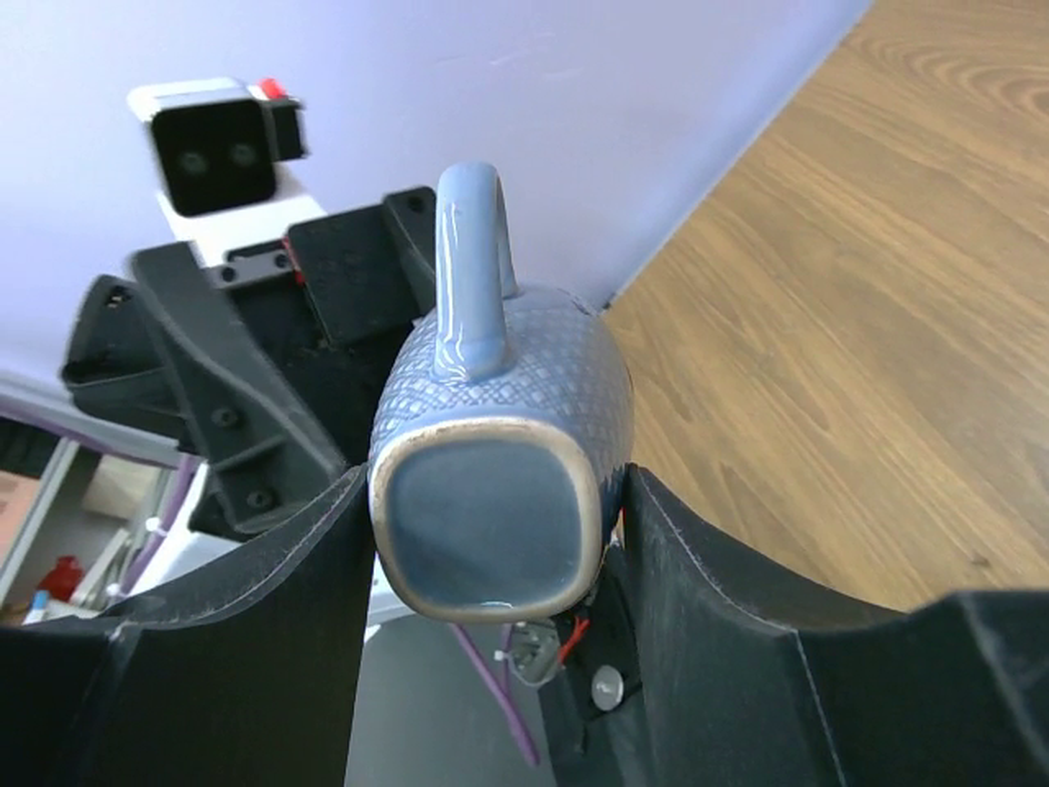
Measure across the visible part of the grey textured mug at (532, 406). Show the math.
Physical size ≈ 5.4 cm
Edges: (390, 375), (632, 428)
Apparent size = sqrt((632 - 390)^2 + (428 - 375)^2) = 248 px
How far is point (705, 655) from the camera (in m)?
0.07
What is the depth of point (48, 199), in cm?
53.1
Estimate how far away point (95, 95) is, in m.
0.49
